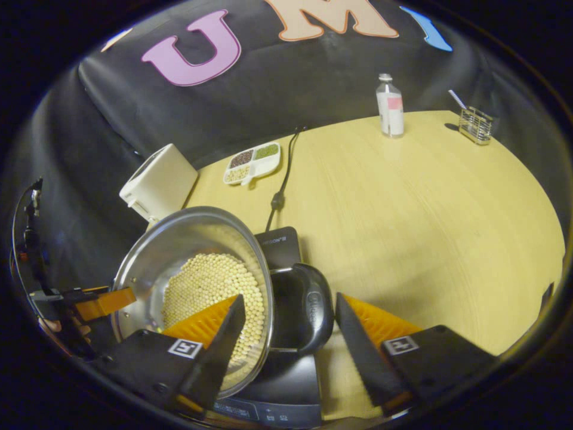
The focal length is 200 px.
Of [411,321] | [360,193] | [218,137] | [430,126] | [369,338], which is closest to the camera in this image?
[369,338]

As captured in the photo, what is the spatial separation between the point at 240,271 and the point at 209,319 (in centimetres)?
11.4

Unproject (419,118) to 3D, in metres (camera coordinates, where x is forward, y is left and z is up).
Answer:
(0.432, -0.427, 0.358)

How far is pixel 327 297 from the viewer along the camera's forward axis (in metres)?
0.123

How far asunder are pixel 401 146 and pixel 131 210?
93.7 centimetres

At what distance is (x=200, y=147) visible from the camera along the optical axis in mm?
578

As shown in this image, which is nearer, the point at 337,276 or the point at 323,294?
the point at 323,294

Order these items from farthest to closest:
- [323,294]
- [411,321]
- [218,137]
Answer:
1. [218,137]
2. [411,321]
3. [323,294]

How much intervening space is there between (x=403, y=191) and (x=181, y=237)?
1.207 feet

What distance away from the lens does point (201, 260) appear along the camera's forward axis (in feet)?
0.794

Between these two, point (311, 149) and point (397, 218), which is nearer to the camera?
point (397, 218)

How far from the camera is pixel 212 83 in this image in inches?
15.65

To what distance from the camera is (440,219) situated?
0.234m

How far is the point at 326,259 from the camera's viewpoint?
0.879 feet

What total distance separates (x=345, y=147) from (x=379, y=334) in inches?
17.85

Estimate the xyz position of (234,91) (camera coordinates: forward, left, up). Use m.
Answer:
(0.438, 0.154, 0.410)

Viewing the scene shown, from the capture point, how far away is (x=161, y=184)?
1.315ft

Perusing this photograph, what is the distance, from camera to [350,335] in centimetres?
9.7

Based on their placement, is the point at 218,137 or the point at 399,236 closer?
the point at 399,236

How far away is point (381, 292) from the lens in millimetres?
207

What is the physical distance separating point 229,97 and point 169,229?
471mm

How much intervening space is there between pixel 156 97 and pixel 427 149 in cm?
77.8

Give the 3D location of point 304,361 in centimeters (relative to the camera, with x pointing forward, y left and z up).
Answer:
(13.6, -1.7, -16.4)
